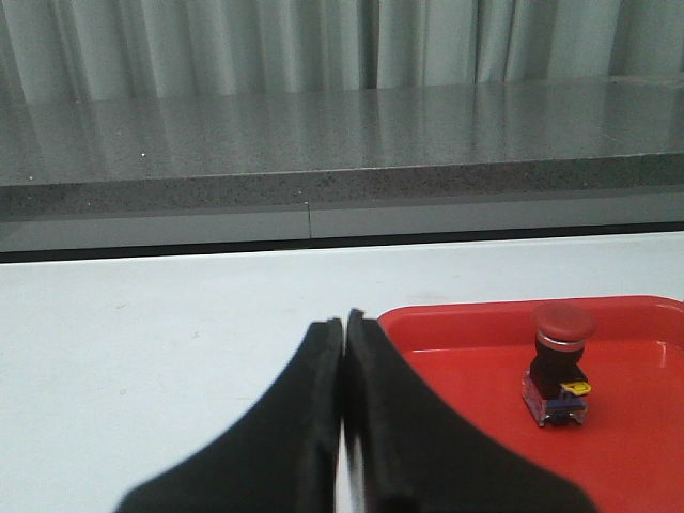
So how far is point (20, 282) from point (532, 397)? Reply in plain English. -> In the real scene, point (20, 282) and point (532, 397) are separated by 52.7 cm, point to point.
Depth estimate for point (35, 96), please. Reply in plain English. -> Looking through the camera, point (35, 96) is about 110.1 cm away.
How far back from point (20, 282) is point (44, 87) along the optical axis? Reply in plain English. -> The depth gap between point (20, 282) and the farther point (44, 87) is 53.1 cm.
How far is point (532, 397) from me, looking through this camera? Reply in plain English. -> The distance from the camera to point (532, 397) is 36.1 cm.
When you look at this photo, can you tell me which of the two, point (541, 159) or point (273, 402), is positioned farther away from the camera that took it? Reply in plain English. -> In terms of distance to the camera, between point (541, 159) and point (273, 402) the larger belongs to point (541, 159).
Tell me the distance from the viewpoint to point (601, 270). Reply in plain English. -> Point (601, 270) appears at a camera distance of 55.7 cm.
Estimate the true distance between point (35, 96) and point (601, 270). Reply in plain English. -> Between point (35, 96) and point (601, 270), the distance is 110.5 cm.
